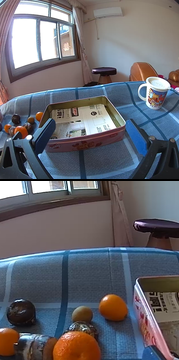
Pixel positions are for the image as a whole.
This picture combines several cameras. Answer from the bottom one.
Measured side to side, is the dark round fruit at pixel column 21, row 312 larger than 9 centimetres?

No

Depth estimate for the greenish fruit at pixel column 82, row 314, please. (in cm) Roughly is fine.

That's 23 centimetres.

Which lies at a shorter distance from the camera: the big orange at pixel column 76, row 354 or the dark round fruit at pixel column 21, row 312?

It looks like the big orange is nearer.

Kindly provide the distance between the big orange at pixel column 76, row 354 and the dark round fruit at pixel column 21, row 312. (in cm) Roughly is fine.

Looks like 12 centimetres.

